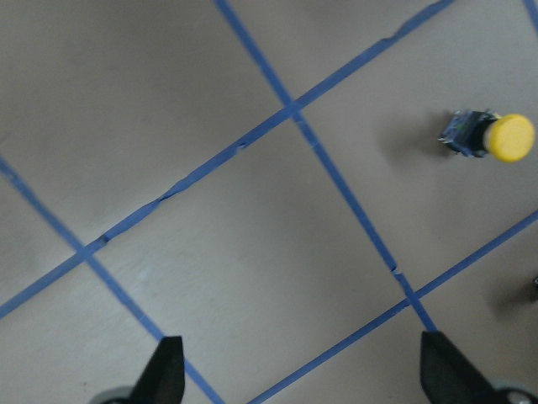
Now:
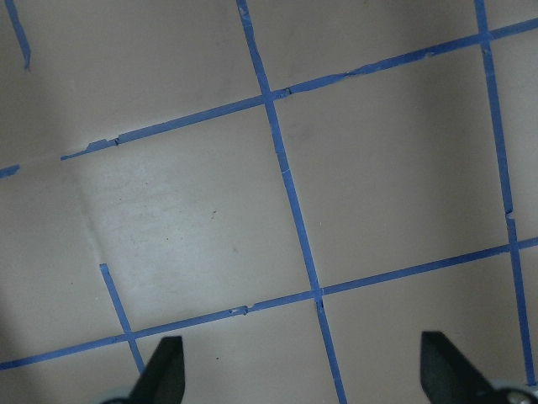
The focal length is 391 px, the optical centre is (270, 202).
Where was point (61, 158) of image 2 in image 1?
out of view
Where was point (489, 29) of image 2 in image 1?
[292, 101]
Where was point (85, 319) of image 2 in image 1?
out of view
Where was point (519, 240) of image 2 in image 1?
[415, 290]
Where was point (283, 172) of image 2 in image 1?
[139, 319]
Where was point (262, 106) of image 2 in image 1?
[84, 263]
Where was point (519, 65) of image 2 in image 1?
[342, 122]
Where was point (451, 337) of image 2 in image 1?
[387, 403]
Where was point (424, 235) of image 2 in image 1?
[316, 322]
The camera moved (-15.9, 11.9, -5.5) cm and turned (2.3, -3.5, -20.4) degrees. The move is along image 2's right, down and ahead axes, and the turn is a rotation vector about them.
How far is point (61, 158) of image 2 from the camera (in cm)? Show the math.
Same point in image 1: out of view, so can't triangulate
Depth by eye: about 45.7 cm
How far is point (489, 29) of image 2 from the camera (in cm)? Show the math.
Same point in image 1: (292, 101)
Lens distortion: small
With the camera's turn undone = (292, 101) rotated by (-2.3, 3.5, 20.4) degrees = (346, 135)
Parallax in x = 346 - 489 = -143 px
Pixels from centre = 346 - 270 = 76 px
Depth = (focal length * move right - pixels from centre * move ahead) / parallax = (391 * (-15.9) - 76 * (-5.5)) / (-143) = (-6216.9 - (-418)) / (-143) = -5798.9 / (-143) = 40.6 cm
